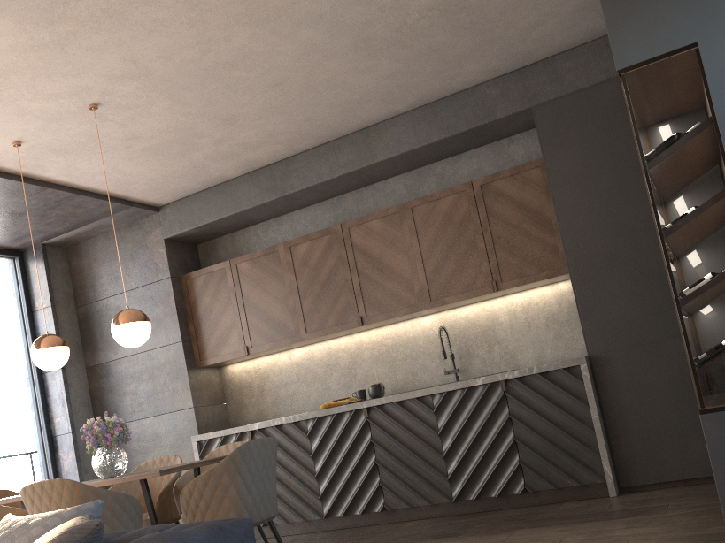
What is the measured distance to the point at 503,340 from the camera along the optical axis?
6.16 meters

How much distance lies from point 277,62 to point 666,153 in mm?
2375

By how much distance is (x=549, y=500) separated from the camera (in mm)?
5352

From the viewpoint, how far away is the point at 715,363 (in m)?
3.50

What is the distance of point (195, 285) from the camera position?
7060mm

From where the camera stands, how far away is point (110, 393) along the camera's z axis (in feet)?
23.7

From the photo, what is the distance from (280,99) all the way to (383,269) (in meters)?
1.60

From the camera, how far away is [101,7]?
3929 mm

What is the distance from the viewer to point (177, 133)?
561 centimetres

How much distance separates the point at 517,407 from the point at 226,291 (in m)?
2.81

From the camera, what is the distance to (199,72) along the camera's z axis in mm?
4809

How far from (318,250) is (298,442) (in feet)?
5.23

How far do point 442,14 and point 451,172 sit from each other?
1853 mm

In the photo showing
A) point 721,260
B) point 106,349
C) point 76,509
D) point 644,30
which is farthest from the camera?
point 106,349

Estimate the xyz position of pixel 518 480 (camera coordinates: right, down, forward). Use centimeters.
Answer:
(110, 148, 545)

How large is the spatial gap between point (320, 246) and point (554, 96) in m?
2.14

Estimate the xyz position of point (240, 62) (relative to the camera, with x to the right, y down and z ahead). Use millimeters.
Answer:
(-734, -1247, 4790)

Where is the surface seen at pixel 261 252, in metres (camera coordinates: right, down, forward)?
(-0.87, -0.16, 6.77)

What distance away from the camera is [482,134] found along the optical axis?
6.09m

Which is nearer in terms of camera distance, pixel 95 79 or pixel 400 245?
pixel 95 79

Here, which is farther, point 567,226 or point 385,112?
point 385,112

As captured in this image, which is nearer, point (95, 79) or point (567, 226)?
point (95, 79)

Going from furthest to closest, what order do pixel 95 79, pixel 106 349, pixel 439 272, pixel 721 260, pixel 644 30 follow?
pixel 106 349 > pixel 439 272 > pixel 95 79 > pixel 644 30 > pixel 721 260
